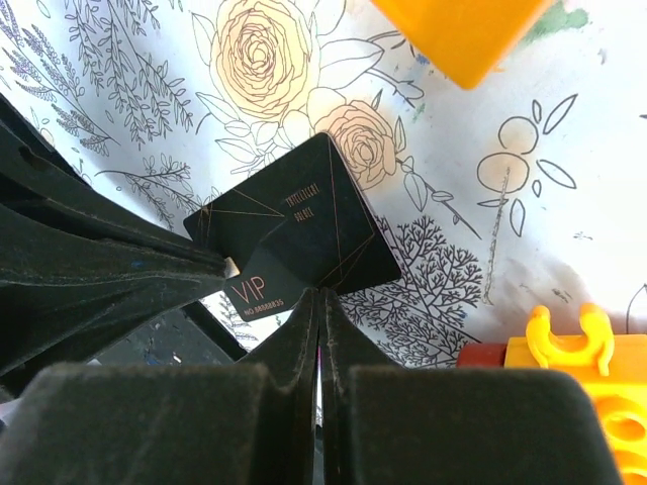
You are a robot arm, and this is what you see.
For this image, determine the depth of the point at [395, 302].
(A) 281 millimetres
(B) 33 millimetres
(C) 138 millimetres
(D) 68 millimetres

(C)

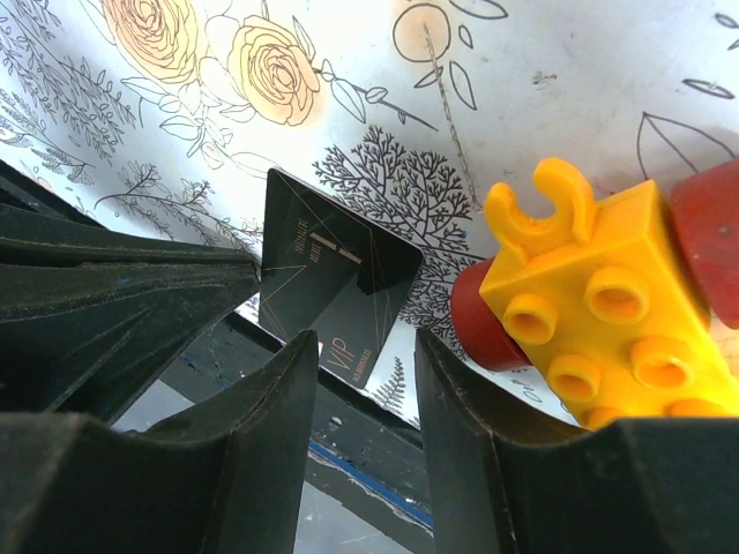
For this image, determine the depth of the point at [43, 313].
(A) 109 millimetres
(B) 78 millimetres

(A)

